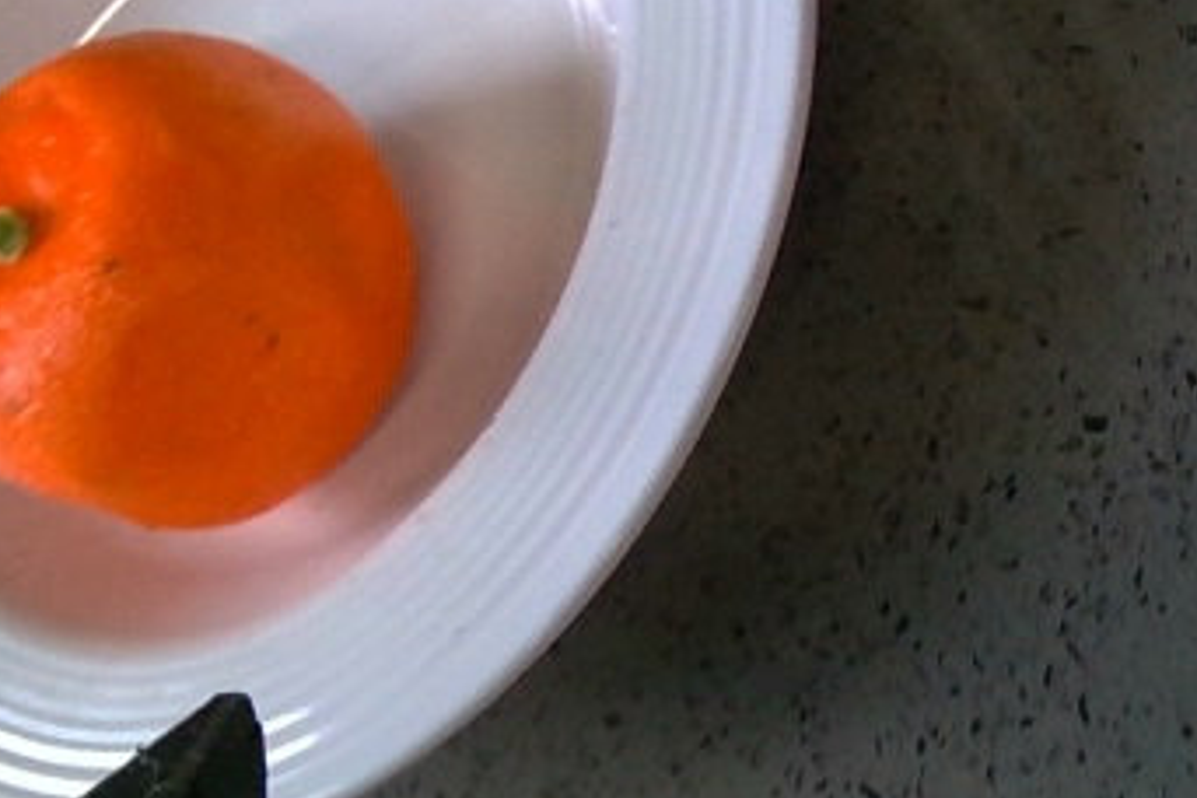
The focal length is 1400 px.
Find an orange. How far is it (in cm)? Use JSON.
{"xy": [155, 257], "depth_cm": 18.1}
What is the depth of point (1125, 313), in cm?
18.2
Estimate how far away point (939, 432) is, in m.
0.188
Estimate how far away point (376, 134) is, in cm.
23.7
